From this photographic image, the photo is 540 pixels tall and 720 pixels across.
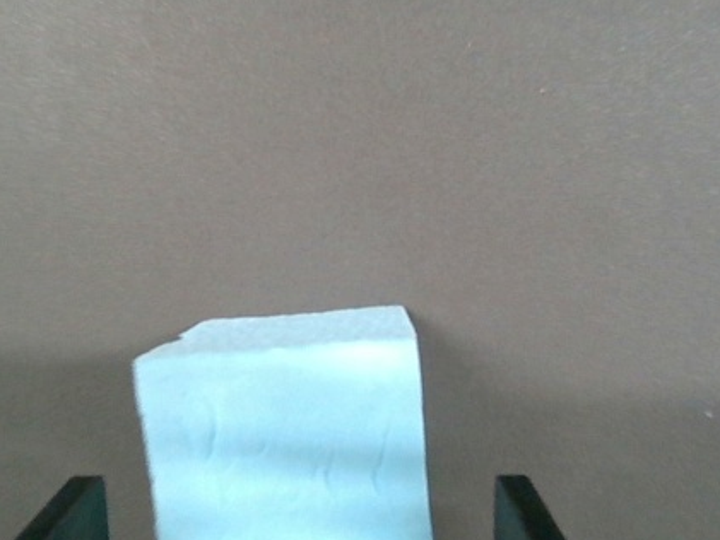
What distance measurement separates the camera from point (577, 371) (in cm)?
19.0

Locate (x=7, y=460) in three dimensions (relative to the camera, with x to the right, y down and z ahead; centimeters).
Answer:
(-10.3, 5.6, 18.8)

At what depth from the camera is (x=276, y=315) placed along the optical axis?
0.187 m

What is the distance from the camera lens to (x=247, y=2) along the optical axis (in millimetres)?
182

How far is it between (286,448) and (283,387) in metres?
0.013

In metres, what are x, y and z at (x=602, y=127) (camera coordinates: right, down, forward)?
(0.067, -0.040, 0.186)

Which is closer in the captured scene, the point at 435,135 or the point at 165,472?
the point at 165,472

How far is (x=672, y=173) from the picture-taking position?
0.614 ft

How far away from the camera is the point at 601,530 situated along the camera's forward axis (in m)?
0.192

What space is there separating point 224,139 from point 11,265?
72 millimetres

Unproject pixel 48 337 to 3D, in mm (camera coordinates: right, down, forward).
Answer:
(-90, 19, 186)

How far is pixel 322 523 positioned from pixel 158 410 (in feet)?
0.144

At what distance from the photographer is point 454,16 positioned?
18.4 cm

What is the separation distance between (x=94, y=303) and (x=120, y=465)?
4.8 centimetres

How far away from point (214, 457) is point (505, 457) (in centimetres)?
8.7

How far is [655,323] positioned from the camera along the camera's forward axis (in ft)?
0.621

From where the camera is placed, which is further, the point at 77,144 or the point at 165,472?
the point at 77,144

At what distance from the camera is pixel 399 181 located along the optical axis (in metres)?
0.186

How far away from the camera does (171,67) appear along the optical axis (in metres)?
0.183

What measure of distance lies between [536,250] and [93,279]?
4.95 inches
